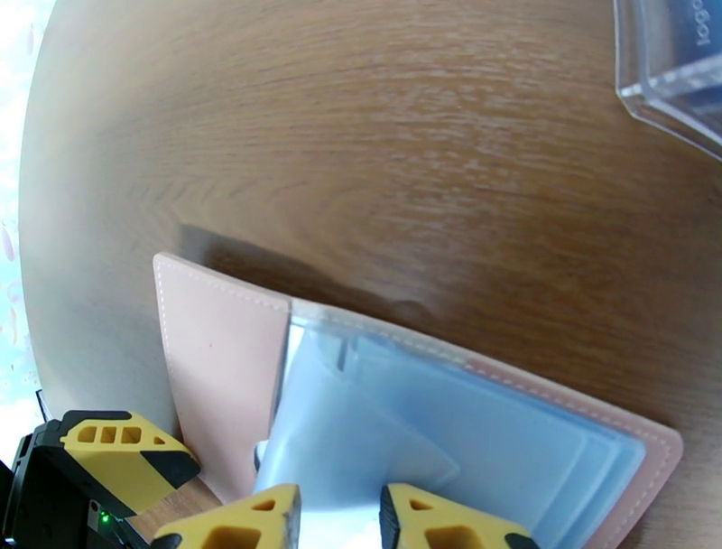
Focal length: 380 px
Operator: How far does the camera sit from the wallet at x=362, y=403? Round it. Answer in a sentence.
Robot: The camera is 9 centimeters from the wallet at x=362, y=403.
Operator: how much sideways and how much vertical for the gripper to target the wallet at x=362, y=403
Round it. Tell me briefly.
Robot: 0 centimeters to the left and 2 centimeters up, roughly.
